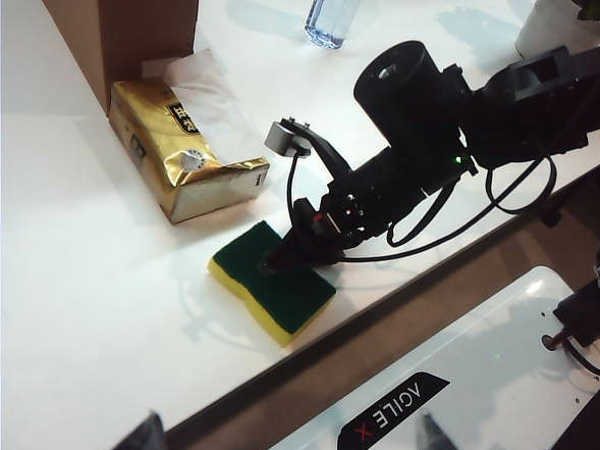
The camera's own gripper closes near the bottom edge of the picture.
does the gripper need to shift right to line up with the brown cardboard box seen at (112, 36)
Yes or no?
Answer: no
does the gripper need to shift right to line up with the tissue pack
Yes or no?
Answer: no
does the gripper need to shift right to line up with the sponge
Yes or no?
Answer: no
Tool tip moves 0.6 m along its heading. Still short of the brown cardboard box seen at (112, 36) afterwards? Yes or no?
Answer: no
The brown cardboard box seen at (112, 36): how far above or below the gripper axis, as the wrist camera sees it? Measure in m. Count down as positive.
Answer: -0.042
Tell me the distance from the camera to the sponge. Measure in m.
Answer: 0.417
